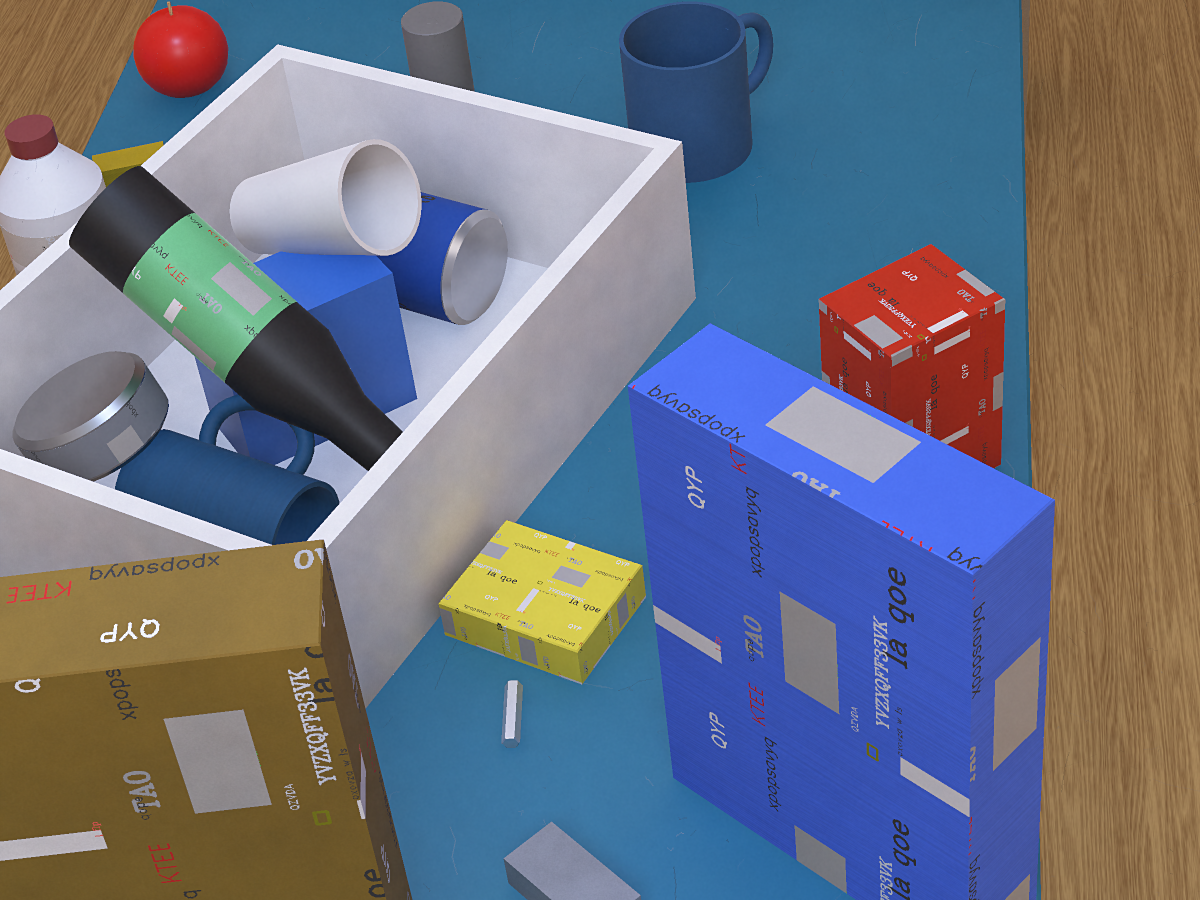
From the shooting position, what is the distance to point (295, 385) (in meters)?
1.259

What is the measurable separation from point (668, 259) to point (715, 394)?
1.425 ft

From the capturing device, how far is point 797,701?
3.447 feet

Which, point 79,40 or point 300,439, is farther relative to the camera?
point 79,40

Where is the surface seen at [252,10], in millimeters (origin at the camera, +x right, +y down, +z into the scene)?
(-267, -338, 1787)

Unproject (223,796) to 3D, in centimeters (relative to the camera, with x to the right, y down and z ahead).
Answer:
(-15.1, 13.9, 93.0)

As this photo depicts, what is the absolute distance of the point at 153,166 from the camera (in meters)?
1.426

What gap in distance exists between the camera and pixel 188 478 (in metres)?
1.288

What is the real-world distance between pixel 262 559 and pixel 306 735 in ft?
0.233

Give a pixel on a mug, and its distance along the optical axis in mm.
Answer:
(697, 92), 1516 mm

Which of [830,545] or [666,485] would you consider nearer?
[830,545]

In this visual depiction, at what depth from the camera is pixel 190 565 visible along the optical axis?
3.002 ft

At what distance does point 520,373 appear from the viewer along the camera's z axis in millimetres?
1290

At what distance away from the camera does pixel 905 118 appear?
5.234 feet

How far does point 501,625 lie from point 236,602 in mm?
354

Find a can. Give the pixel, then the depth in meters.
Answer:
[92, 416], 1.280 meters

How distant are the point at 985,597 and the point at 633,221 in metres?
0.501

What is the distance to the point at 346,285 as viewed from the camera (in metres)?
1.350

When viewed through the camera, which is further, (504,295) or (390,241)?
(504,295)
